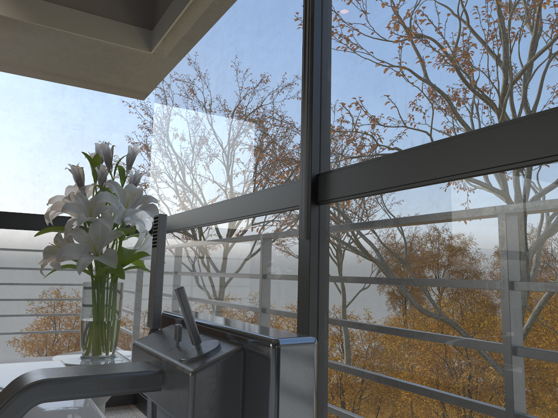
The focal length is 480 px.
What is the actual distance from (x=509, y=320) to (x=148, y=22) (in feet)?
10.9

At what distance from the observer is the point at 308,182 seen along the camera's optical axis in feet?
4.71

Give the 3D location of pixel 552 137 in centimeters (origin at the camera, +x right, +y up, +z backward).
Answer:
(47, 11, -83)

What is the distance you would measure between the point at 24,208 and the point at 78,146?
0.92 m

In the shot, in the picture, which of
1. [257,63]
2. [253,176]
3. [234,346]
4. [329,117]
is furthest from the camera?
[253,176]

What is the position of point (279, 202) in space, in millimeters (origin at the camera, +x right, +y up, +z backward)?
(3, 5, -1605)

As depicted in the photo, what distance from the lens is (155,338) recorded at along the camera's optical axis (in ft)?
2.39

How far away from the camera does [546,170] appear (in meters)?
2.31

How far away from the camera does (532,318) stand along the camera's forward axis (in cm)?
1150

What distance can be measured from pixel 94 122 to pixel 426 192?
4.18 m

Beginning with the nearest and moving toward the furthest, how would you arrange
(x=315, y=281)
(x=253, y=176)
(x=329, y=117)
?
(x=315, y=281) → (x=329, y=117) → (x=253, y=176)

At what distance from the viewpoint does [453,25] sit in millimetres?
2683

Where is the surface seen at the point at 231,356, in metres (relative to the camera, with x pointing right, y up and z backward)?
(-0.05, -0.18, -0.56)

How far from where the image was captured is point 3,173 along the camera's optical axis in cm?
478

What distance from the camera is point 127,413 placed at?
8.77 ft

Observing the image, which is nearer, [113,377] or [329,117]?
[113,377]

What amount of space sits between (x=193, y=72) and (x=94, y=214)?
3.12m

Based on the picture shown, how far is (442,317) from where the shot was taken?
38.5ft

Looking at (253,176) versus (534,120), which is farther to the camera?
(253,176)

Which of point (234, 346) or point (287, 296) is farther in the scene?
point (287, 296)

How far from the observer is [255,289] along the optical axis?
3.34 meters

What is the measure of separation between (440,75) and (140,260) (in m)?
1.91

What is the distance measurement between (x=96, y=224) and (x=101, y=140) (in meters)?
4.12
